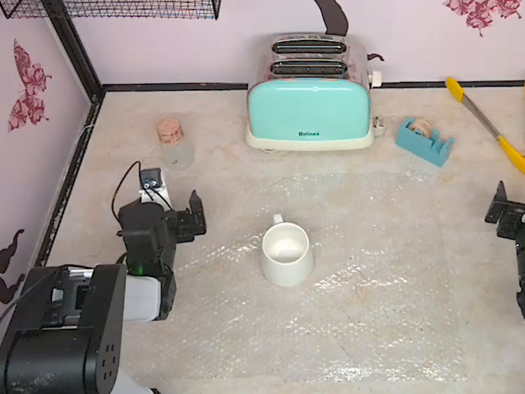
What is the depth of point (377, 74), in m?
1.060
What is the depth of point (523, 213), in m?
0.828
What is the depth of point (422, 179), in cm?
105.3
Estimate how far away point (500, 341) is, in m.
0.855
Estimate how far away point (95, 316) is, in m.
0.480
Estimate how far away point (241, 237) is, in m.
0.968
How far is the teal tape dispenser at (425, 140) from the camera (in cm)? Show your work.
Real span ≈ 11.8 cm
Opposite edges: (399, 127), (451, 153)
Span in the image = √((451 − 399)² + (153 − 127)²) = 58 px
Focal length ≈ 510 px
Depth = focal length × real span ÷ span in the image = 510 × 11.8 ÷ 58 = 103.8 cm
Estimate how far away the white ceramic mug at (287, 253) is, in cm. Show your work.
Real span ≈ 12.3 cm
Opposite edges: (287, 220), (287, 286)
Span in the image = 286 − 220 = 66 px
Depth = focal length × real span ÷ span in the image = 510 × 12.3 ÷ 66 = 95.0 cm
